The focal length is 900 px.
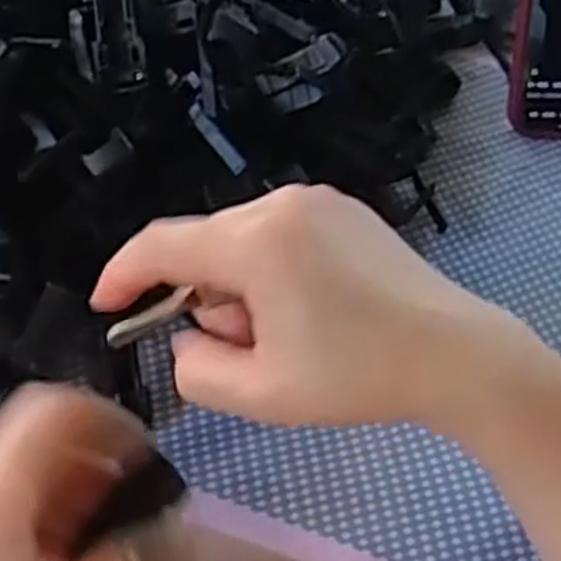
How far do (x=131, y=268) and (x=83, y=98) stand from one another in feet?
0.34

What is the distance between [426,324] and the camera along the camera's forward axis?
0.27 m

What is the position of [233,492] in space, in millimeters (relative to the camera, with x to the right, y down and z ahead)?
(-18, 80, 338)

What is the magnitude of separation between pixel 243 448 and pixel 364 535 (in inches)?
2.29

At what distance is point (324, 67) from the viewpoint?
401mm

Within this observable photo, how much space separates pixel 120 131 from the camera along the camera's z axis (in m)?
0.36

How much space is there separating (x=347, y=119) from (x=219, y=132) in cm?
7.7

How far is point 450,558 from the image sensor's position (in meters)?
0.33

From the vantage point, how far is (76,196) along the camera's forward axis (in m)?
0.36

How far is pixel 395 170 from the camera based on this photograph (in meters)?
0.42

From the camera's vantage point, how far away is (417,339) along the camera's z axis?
273 millimetres

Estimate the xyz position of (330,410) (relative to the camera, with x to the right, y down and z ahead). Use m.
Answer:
(0.015, 0.040, 0.275)

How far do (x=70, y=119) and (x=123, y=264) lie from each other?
8.5 centimetres

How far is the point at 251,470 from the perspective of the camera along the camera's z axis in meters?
0.34

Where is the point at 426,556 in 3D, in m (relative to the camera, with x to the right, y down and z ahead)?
(0.054, 0.101, 0.326)

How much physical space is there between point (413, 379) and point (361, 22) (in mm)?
266

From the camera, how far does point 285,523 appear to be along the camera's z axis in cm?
33.0
